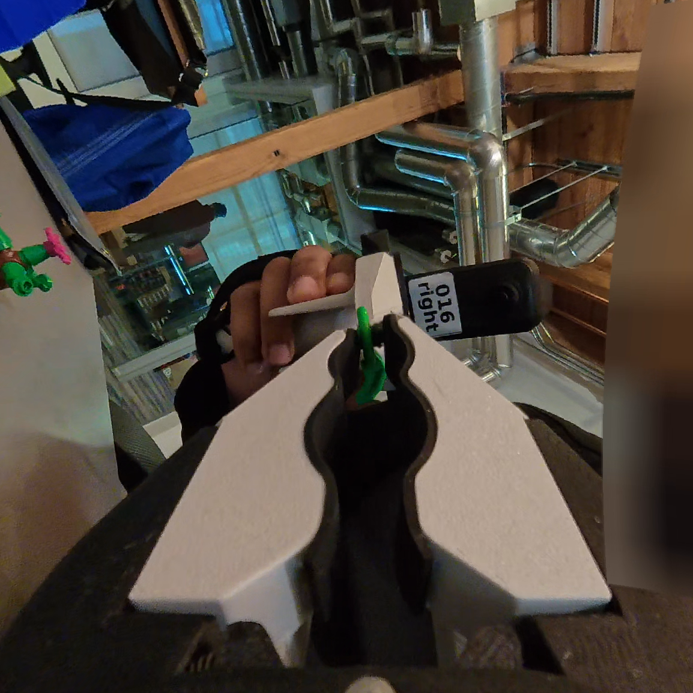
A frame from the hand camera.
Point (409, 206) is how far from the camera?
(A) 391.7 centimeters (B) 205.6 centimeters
A

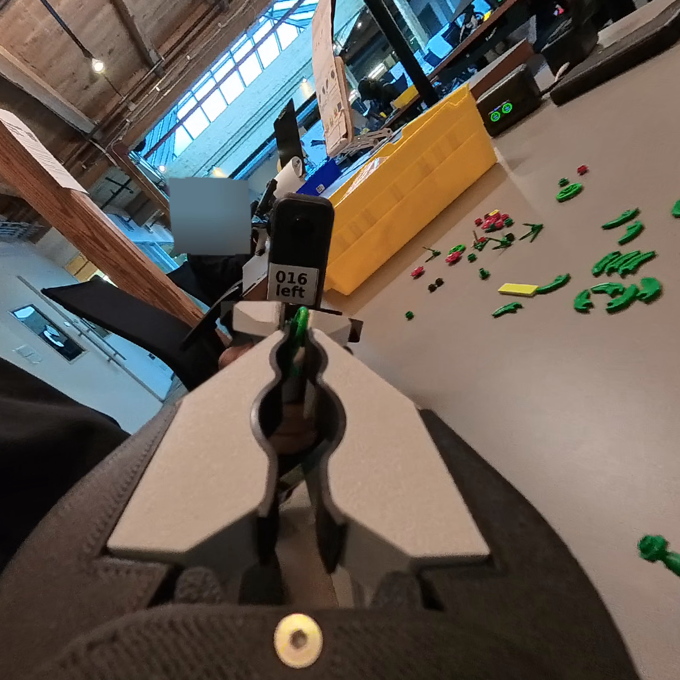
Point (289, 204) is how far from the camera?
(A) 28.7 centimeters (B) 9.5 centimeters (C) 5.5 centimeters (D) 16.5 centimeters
A

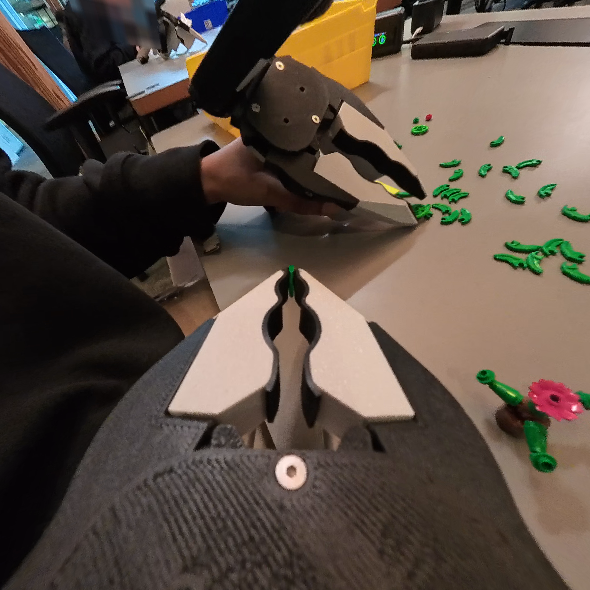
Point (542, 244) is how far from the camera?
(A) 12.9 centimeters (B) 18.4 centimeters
B

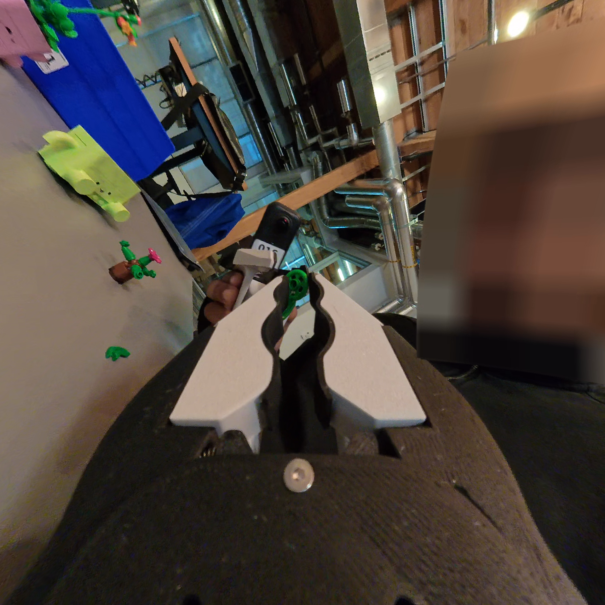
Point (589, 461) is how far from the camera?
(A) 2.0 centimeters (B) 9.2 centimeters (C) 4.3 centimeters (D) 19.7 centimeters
D

